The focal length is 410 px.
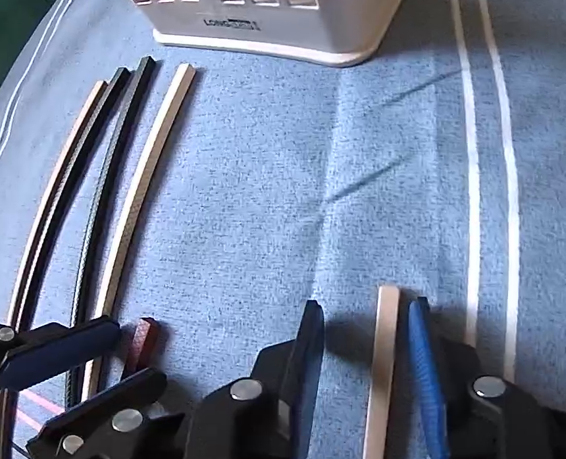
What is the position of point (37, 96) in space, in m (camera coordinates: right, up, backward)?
(-0.186, 0.091, -0.246)

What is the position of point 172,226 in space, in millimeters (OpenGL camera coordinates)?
(-47, 1, -168)

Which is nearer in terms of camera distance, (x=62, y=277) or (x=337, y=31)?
(x=337, y=31)

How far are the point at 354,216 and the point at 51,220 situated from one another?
0.527 feet

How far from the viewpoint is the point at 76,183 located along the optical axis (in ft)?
0.66

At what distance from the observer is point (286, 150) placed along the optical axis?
0.524ft

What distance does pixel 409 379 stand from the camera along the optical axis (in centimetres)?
11.9

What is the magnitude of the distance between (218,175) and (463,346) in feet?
0.38

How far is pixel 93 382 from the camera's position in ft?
0.52

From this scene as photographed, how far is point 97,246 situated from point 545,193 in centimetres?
19.1

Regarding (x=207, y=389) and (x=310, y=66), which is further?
(x=310, y=66)

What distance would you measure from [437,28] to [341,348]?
139 mm

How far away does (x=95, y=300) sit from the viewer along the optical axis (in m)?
0.17

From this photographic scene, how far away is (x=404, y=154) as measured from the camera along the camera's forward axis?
141 millimetres

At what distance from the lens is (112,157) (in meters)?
0.19

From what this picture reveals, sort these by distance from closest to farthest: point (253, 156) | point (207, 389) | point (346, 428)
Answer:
point (346, 428)
point (207, 389)
point (253, 156)

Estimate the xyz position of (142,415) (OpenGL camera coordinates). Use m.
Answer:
(-0.033, -0.040, -0.079)

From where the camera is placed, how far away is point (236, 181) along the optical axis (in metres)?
0.16

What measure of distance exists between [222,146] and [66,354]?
0.11 m

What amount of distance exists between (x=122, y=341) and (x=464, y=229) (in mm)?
143

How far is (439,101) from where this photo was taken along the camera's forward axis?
0.14 meters

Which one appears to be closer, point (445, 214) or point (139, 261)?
point (445, 214)

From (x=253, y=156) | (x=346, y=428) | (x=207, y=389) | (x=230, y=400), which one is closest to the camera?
(x=230, y=400)
